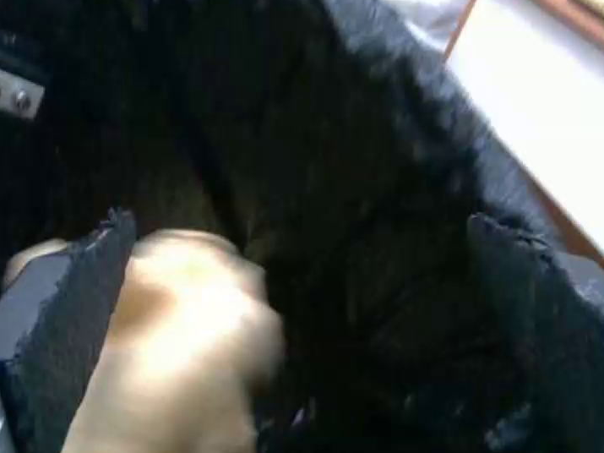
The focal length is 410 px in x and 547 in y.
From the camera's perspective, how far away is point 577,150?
580 millimetres

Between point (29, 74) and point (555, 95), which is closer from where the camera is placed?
point (29, 74)

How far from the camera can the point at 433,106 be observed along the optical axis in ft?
0.50

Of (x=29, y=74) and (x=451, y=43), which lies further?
(x=451, y=43)

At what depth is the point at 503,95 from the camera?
669 mm

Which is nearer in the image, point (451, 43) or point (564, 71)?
point (564, 71)

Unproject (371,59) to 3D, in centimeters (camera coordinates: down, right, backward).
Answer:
(-4.7, 2.6, -15.6)

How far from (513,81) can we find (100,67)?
0.65 metres

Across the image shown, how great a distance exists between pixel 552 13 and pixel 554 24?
13 mm

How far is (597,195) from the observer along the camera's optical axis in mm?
561

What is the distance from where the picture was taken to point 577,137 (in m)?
0.58

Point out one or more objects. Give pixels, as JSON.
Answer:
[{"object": "paper", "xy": [177, 363]}]

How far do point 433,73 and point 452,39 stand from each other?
674mm

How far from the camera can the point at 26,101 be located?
15.1 cm

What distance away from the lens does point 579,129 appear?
0.58 metres

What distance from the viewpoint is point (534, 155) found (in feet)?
2.06

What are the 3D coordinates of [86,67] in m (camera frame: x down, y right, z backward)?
(-0.050, -0.090, -0.164)

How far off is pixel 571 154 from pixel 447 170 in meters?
0.54
